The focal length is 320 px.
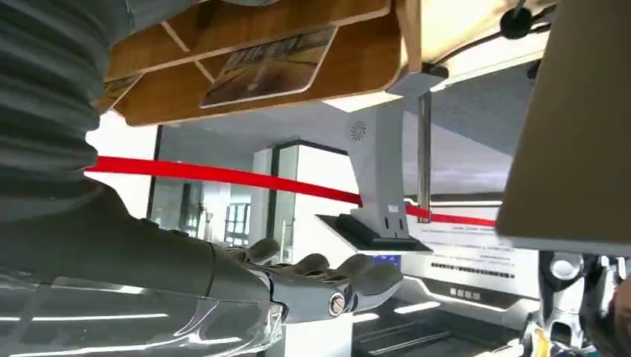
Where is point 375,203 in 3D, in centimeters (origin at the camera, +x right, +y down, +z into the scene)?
(25.1, 9.5, 136.0)

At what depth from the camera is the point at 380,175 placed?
1390mm

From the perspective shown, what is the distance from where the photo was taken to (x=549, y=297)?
57.61 inches

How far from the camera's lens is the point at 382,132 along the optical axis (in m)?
1.427

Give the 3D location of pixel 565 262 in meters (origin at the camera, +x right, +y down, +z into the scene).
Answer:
(1.084, 0.356, 1.382)

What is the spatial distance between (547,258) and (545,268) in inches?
2.10

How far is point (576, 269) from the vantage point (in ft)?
4.481

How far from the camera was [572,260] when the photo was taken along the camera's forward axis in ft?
4.501

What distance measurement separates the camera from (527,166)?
111 millimetres

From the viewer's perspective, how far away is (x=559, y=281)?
4.647ft

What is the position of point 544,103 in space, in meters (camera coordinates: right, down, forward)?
(0.093, -0.032, 0.130)

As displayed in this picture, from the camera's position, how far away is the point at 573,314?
1365 millimetres

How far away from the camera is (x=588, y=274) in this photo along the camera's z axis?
1443 mm
